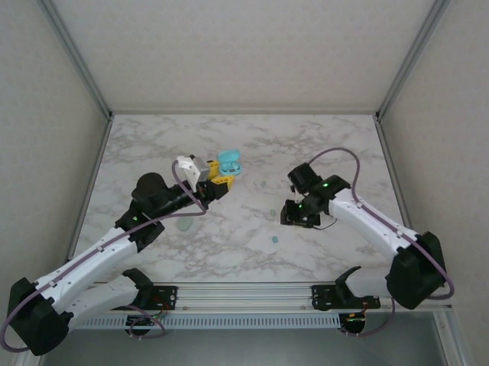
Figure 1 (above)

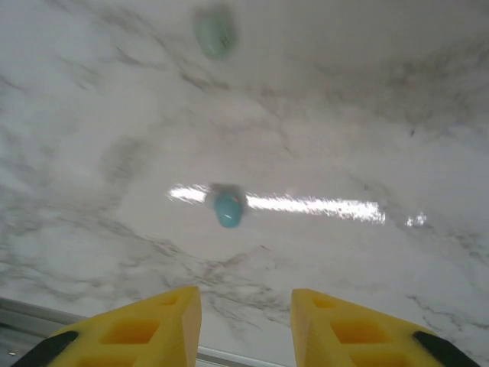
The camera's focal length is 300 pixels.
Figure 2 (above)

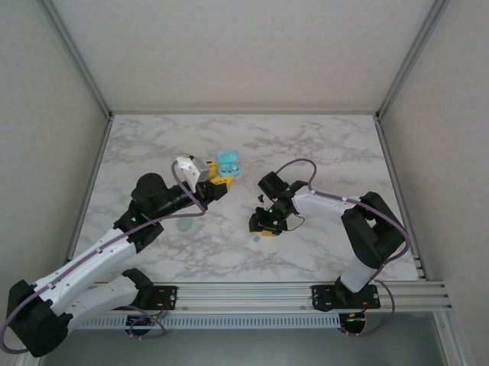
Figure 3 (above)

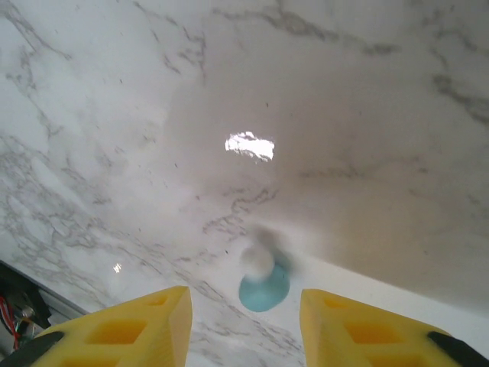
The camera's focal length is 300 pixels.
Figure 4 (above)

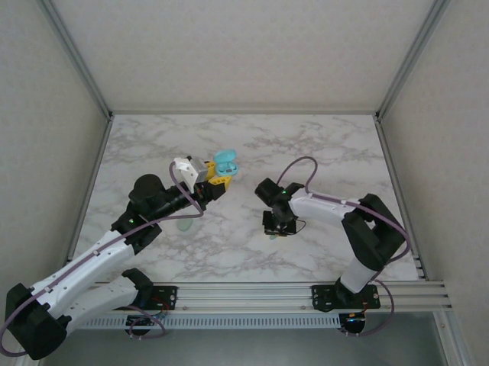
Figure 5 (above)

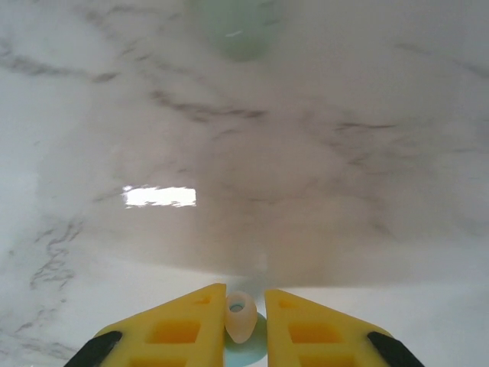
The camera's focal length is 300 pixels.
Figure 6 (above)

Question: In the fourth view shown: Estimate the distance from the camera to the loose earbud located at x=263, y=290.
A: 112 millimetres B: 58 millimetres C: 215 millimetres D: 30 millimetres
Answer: A

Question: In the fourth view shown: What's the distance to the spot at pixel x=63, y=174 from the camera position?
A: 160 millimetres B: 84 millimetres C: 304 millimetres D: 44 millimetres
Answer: A

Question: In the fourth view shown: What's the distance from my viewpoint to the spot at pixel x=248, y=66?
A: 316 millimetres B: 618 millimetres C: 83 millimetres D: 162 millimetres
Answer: C

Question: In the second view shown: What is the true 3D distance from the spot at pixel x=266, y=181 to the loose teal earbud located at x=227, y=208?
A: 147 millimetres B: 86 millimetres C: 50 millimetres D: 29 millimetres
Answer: D

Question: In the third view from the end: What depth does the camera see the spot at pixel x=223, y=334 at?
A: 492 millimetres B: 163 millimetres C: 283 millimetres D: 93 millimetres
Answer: B

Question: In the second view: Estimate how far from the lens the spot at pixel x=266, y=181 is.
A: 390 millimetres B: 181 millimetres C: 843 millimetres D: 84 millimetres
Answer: B

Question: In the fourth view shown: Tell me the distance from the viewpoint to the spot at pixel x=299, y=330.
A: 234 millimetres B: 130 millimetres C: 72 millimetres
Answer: B

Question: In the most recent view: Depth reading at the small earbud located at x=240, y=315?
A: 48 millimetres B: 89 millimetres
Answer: B

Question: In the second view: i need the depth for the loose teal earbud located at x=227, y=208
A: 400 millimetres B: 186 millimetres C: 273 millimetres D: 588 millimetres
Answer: B

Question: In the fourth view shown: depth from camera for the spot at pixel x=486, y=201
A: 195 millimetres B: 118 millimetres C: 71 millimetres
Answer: C

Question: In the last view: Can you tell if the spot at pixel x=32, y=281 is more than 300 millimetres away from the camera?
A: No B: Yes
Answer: A

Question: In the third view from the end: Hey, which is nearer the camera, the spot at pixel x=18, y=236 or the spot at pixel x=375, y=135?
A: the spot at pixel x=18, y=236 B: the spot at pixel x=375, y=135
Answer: B

